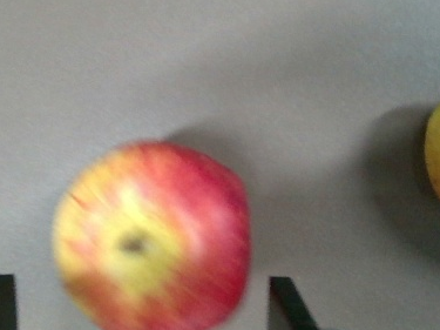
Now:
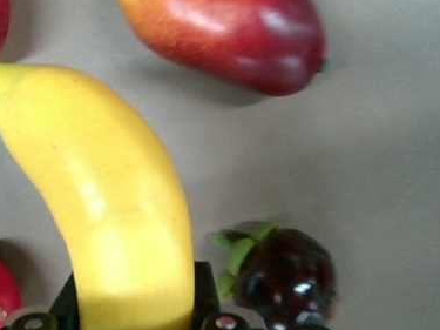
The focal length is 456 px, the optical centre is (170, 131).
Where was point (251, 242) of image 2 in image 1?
out of view
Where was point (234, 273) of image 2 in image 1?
out of view
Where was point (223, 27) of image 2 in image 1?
out of view
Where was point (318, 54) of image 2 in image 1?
out of view
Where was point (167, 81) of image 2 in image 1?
out of view
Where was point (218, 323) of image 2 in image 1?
on the gripper
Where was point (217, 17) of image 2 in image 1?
out of view
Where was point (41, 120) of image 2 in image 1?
out of view
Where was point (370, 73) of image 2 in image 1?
out of view
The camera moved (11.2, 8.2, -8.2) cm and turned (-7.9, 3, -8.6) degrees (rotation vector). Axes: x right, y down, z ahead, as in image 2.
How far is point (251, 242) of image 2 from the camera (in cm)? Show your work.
In image 1: out of view, so can't triangulate
Depth by eye ≈ 25.2 cm
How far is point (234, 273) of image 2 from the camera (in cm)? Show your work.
In image 1: out of view, so can't triangulate
Depth by eye ≈ 25.2 cm
